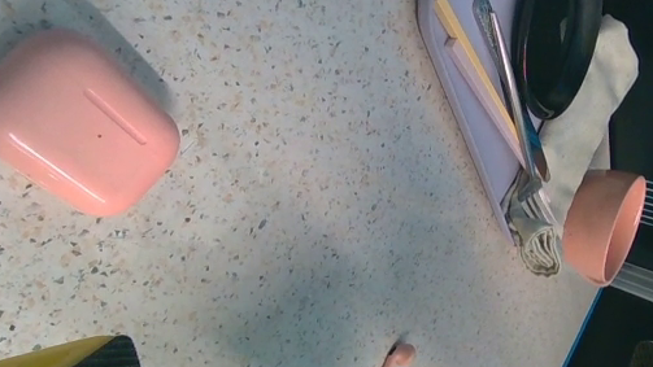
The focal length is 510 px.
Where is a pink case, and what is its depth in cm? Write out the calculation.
Position in the image: (72, 121)
Edges: (29, 177), (121, 67)
Size in the image = sqrt((121 - 29)^2 + (177 - 67)^2) = 143 px
Physical size: about 4.3 cm
Distance = focal length * physical size / size in the image = 510 * 4.3 / 143 = 15.3 cm
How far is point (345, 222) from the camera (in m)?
0.295
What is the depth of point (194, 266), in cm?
22.3
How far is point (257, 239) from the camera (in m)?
0.247
